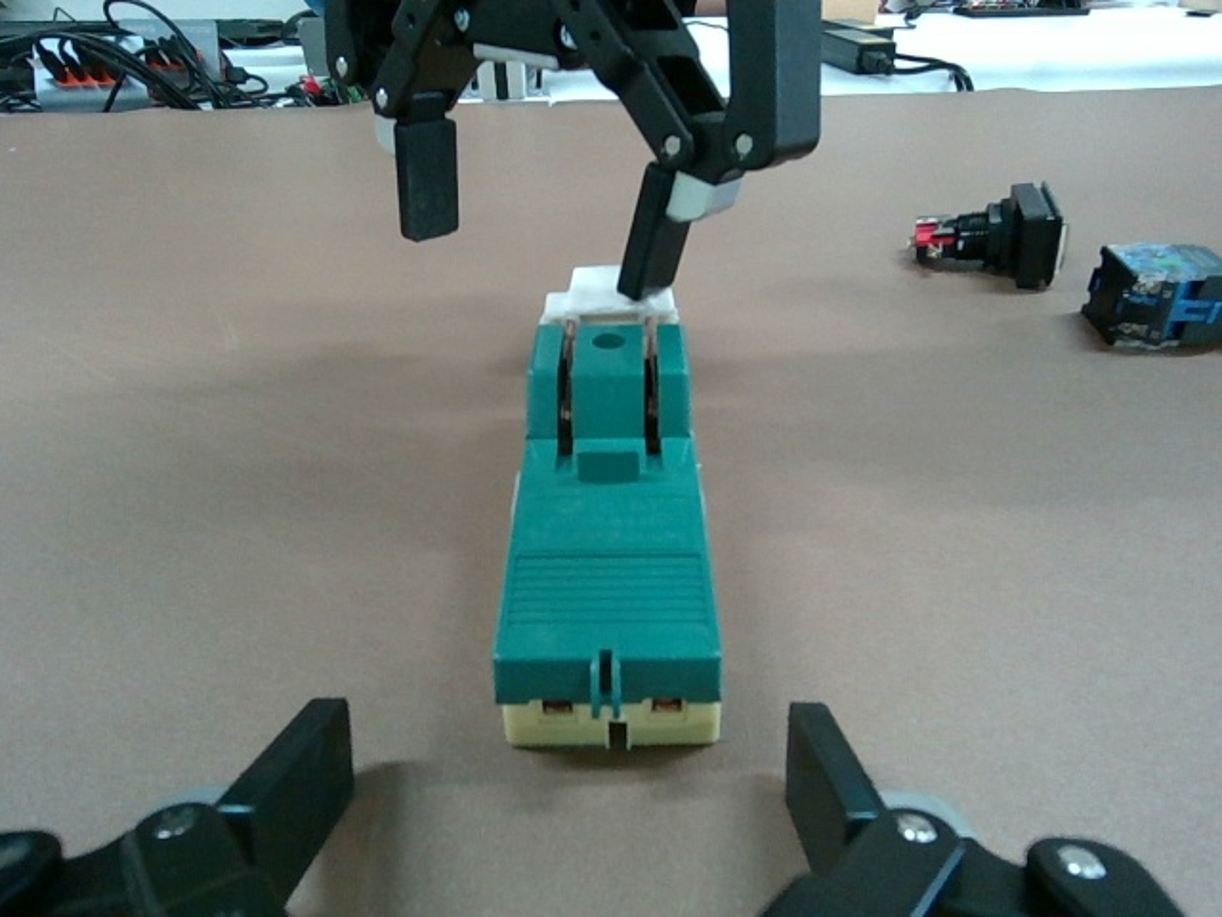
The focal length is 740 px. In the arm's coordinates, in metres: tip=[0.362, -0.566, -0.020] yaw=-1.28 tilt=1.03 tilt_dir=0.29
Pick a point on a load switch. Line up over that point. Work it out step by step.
Load switch: at (606, 556)
Going straight down, the gripper lands at: (570, 746)
Offset right in the picture: about 0.009 m
Offset up in the picture: about 0.018 m
Picture right, in the arm's axes = (cos(yaw), sin(yaw)) = (cos(-1.28), sin(-1.28)) = (0.287, -0.958)
Picture up, in the arm's axes = (-sin(yaw), cos(yaw)) = (0.958, 0.287)
Move = offset right * picture right + offset up * picture up = 0.009 * (0.287, -0.958) + 0.018 * (0.958, 0.287) = (0.020, -0.003) m
Goal = tip + move = (0.362, -0.566) + (0.020, -0.003) = (0.382, -0.569) m
Distance to move = sqrt(0.020^2 + (-0.003)^2) = 0.02022 m
Lined up before moving (within 0.02 m)? 0.02022 >= 0.02, so no
